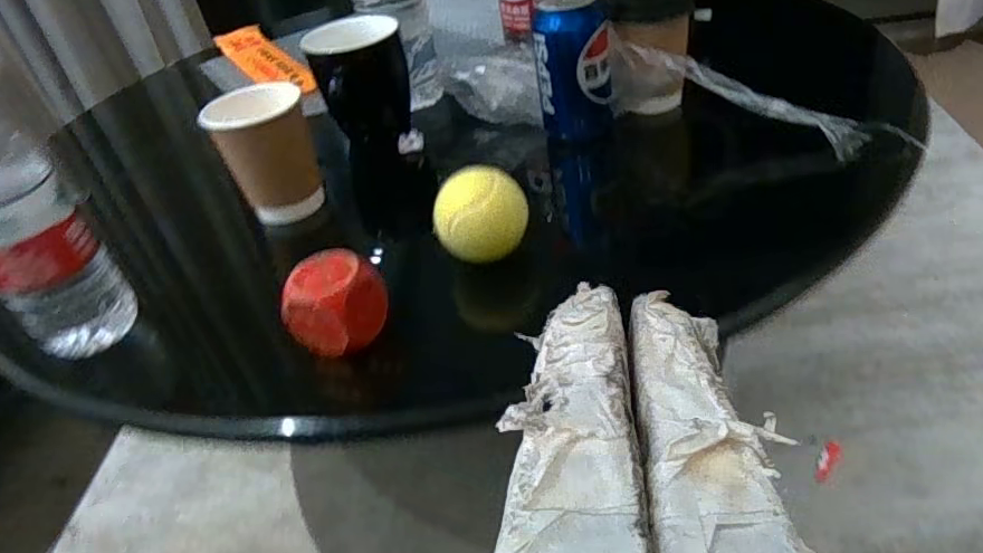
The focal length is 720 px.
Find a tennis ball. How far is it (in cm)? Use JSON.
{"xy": [482, 207], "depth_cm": 49.2}
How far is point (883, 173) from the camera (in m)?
0.555
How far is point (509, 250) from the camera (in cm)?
52.4
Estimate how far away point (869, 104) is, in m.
0.640
